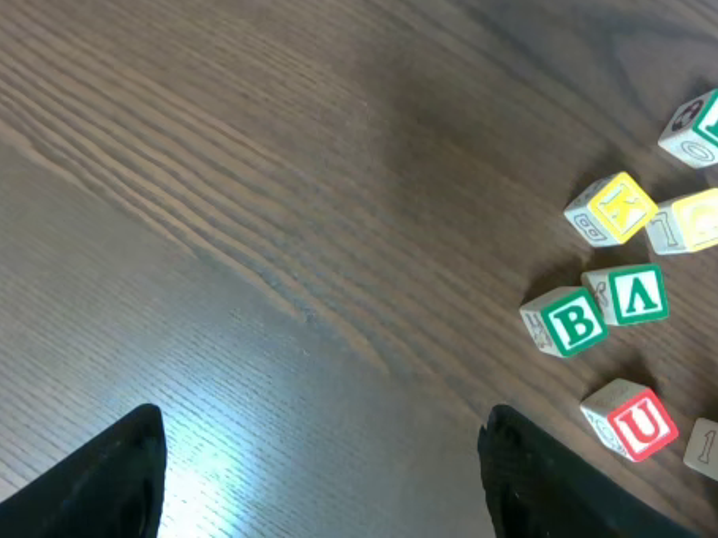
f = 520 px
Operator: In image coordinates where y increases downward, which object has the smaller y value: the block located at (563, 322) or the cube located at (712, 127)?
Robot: The cube.
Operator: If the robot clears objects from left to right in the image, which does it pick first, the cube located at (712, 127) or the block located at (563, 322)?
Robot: The block.
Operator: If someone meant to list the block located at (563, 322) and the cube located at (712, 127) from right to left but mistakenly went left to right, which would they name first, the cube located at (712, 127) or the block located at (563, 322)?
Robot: The block.
